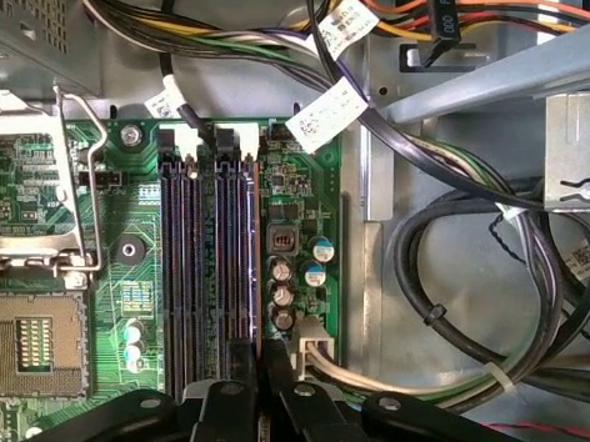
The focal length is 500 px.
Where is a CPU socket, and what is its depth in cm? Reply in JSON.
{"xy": [34, 346], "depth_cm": 19.1}
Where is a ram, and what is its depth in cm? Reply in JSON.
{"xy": [253, 259], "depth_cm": 18.0}
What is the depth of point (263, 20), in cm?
19.2
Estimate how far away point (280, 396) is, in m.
0.117
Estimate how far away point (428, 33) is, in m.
0.163
